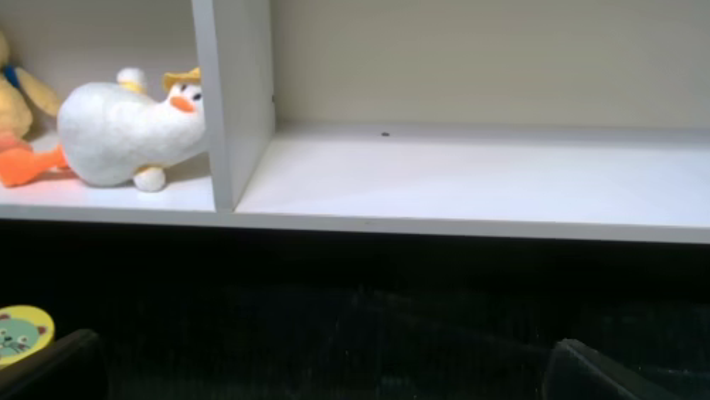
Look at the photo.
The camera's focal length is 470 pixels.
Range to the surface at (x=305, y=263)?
41.9 cm
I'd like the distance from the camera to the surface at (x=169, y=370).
30.6 cm
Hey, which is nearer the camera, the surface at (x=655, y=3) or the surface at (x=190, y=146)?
the surface at (x=190, y=146)
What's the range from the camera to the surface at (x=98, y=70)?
41.6 cm
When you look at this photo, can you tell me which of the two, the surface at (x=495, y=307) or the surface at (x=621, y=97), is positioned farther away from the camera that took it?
the surface at (x=621, y=97)
